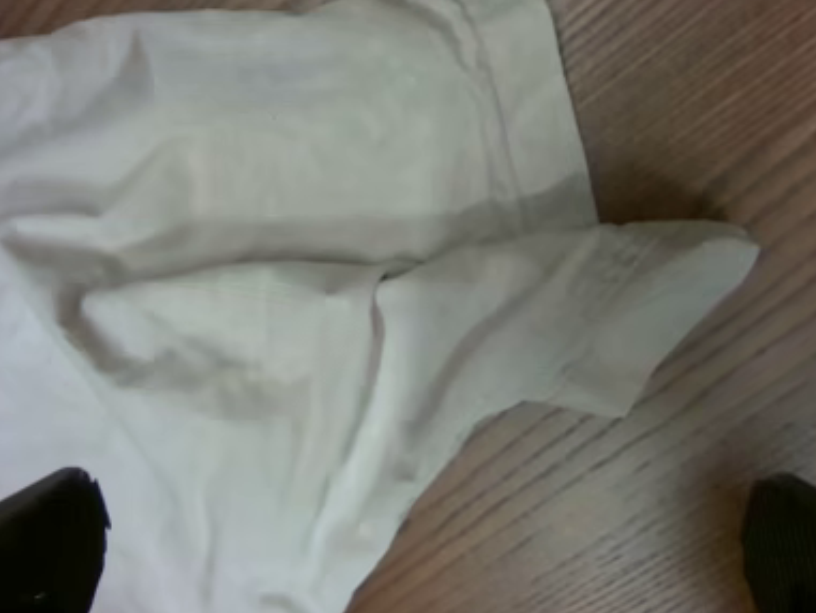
How much approach distance remains between the fingertips and the crumpled hem near (x=639, y=301) in inches? Return JSON. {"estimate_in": 6.4}
Where is the crumpled hem near (x=639, y=301) left-right relative to the gripper fingers, and how far in inches? Return JSON. Positive means right. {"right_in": 3.2}
